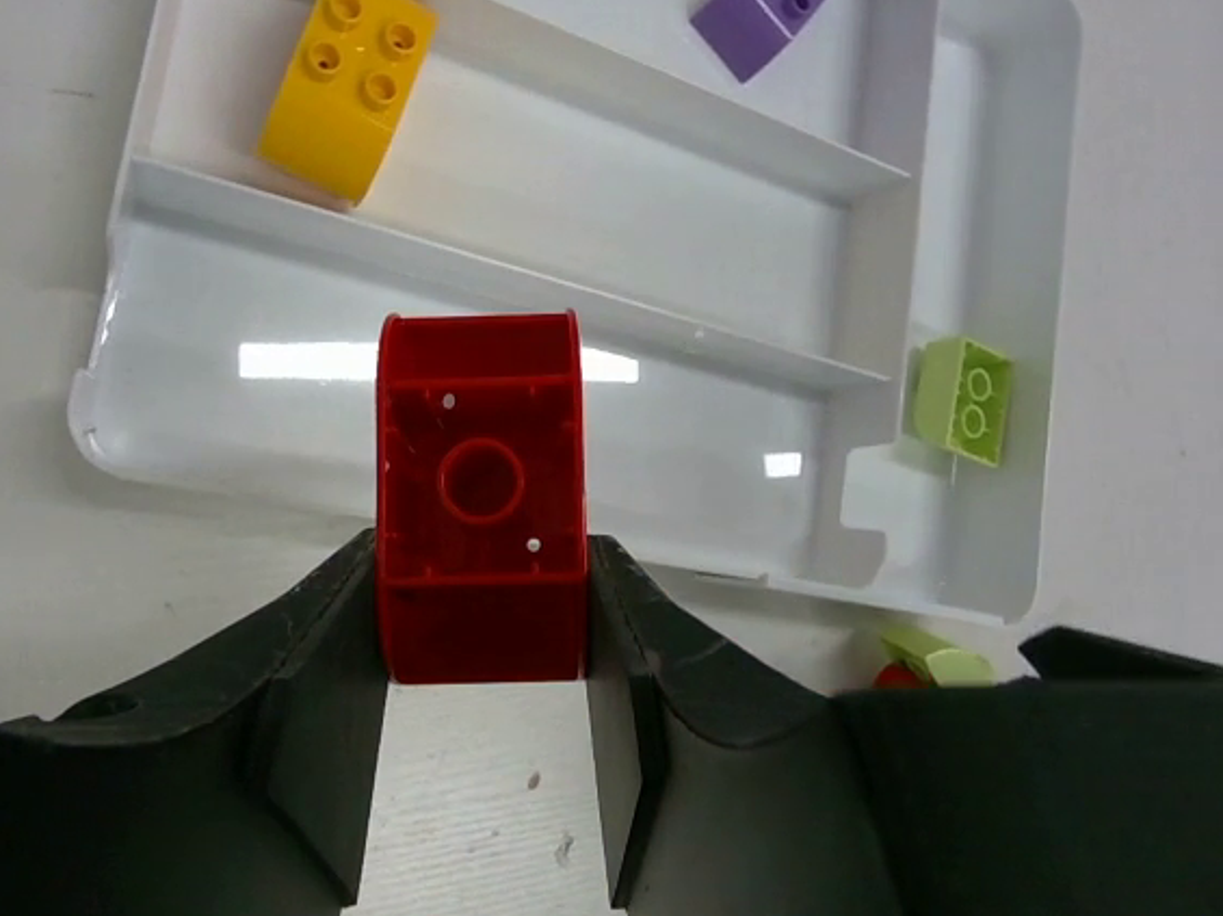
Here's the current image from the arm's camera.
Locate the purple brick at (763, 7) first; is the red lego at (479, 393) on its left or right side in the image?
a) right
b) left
b) left
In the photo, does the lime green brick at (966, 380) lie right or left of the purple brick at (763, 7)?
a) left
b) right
b) right
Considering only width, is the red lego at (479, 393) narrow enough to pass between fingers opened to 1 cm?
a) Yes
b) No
b) No
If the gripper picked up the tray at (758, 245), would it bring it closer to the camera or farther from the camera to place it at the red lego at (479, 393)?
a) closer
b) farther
a) closer
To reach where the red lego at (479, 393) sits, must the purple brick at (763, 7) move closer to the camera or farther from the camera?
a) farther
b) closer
b) closer
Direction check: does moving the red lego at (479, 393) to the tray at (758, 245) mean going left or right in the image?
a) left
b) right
b) right
